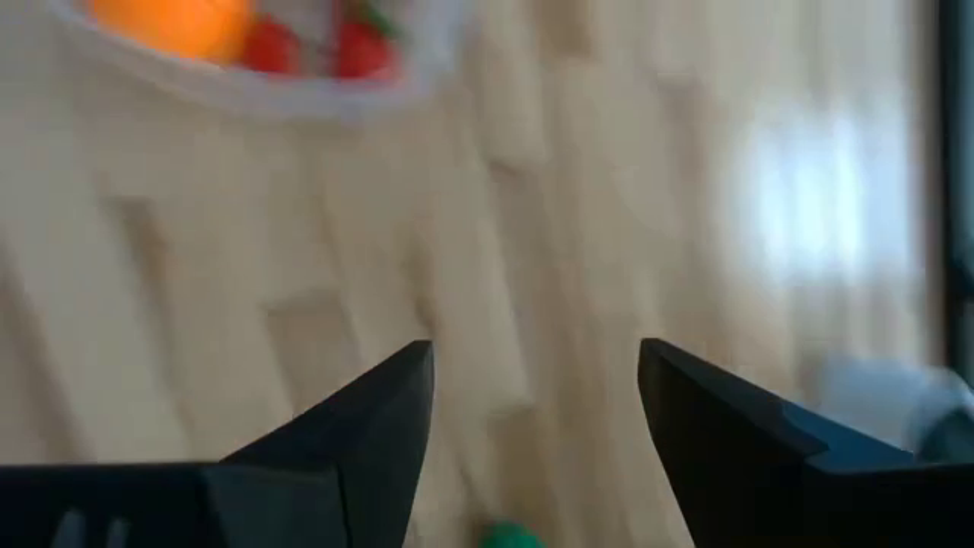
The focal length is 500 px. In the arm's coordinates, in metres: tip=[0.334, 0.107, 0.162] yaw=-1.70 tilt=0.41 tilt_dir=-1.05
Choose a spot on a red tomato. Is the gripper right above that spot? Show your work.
Red tomato: at (271, 47)
Going straight down, the gripper lands at: (413, 274)
Offset right in the image ≈ -0.067 m
Offset up in the image ≈ 0.111 m
Image right, in the arm's axes = (cos(yaw), sin(yaw)) = (cos(-1.70), sin(-1.70)) = (-0.129, -0.992)
Image up, in the arm's axes = (-sin(yaw), cos(yaw)) = (0.992, -0.129)
Move = offset right × image right + offset up × image up = -0.067 × (-0.129, -0.992) + 0.111 × (0.992, -0.129) = (0.119, 0.052) m
New position = tip + move = (0.334, 0.107) + (0.119, 0.052) = (0.453, 0.159) m
Distance to move = √(0.119² + 0.052²) = 0.130 m
Lined up (within 0.02 m)? 0.130 ≥ 0.02, so no
